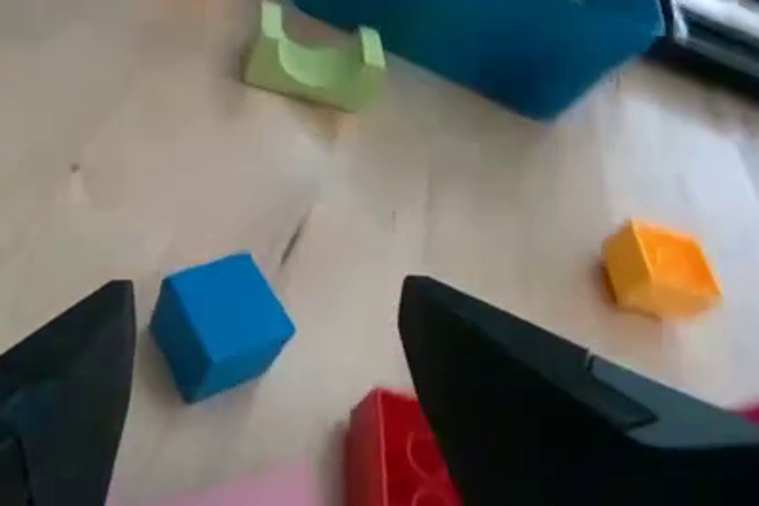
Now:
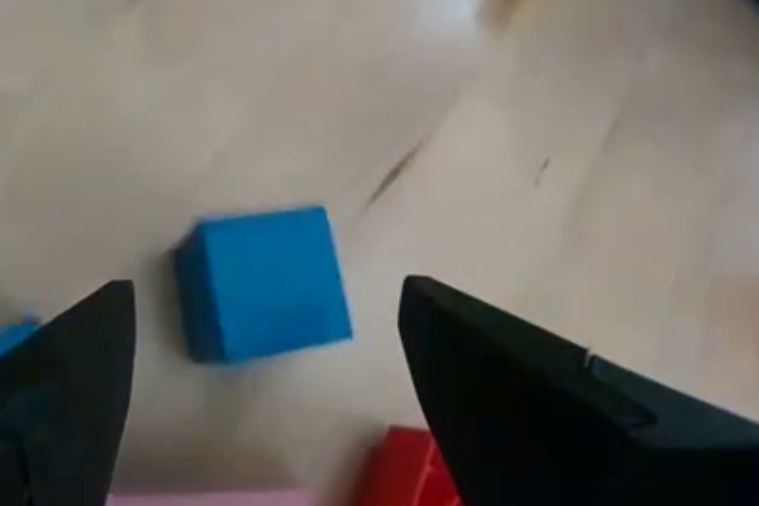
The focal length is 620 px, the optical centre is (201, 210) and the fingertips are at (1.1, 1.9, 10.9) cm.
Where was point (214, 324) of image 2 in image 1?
[199, 354]
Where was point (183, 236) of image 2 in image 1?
[156, 301]
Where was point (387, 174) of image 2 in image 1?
[287, 244]
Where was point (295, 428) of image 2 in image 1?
[274, 439]
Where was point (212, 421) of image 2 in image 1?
[210, 452]
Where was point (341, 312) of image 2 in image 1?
[284, 318]
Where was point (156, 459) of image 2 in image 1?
[165, 489]
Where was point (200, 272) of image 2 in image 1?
[177, 316]
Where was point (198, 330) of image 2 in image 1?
[186, 366]
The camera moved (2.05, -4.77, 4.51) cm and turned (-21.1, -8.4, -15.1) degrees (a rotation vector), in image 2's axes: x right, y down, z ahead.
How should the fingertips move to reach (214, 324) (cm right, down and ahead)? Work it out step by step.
In image 1: (199, 354)
Lens distortion: small
Corrected for the turn = (199, 354) rotated by (21.1, 8.4, 15.1) degrees = (283, 132)
Shift in y = 132 - 324 = -192 px
Pixels from centre = 132 - 210 = -78 px
Depth = (focal length * move down - pixels from centre * move ahead) / shift = (620 * (-4.77) - (-78) * 4.51) / (-192) = (-2957.4 - (-351.78)) / (-192) = -2605.62 / (-192) = 13.6 cm
Right of the camera = (x - centre x) * depth / focal length = (214 - 201) * 13.6 / 620 = 0.3 cm
Down from the camera = (y - centre y) * depth / focal length = (324 - 210) * 13.6 / 620 = 2.5 cm
From the fingertips = (right, down, depth) - fingertips = (0.3, 2.5, 13.6) - (1.1, 1.9, 10.9) = (-0.8, 0.6, 2.7) cm
Between the fingers? no
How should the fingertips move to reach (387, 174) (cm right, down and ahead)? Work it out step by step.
In image 1: (287, 244)
Lens distortion: small
Corrected for the turn = (287, 244) rotated by (21.1, 8.4, 15.1) degrees = (407, 45)
Shift in y = 45 - 174 = -129 px
Pixels from centre = 45 - 210 = -165 px
Depth = (focal length * move down - pixels from centre * move ahead) / shift = (620 * (-4.77) - (-165) * 4.51) / (-129) = (-2957.4 - (-744.15)) / (-129) = -2213.25 / (-129) = 17.2 cm
Right of the camera = (x - centre x) * depth / focal length = (387 - 201) * 17.2 / 620 = 5.2 cm
Down from the camera = (y - centre y) * depth / focal length = (174 - 210) * 17.2 / 620 = -1.0 cm
From the fingertips = (right, down, depth) - fingertips = (5.2, -1.0, 17.2) - (1.1, 1.9, 10.9) = (4.1, -2.9, 6.3) cm
Between the fingers? no
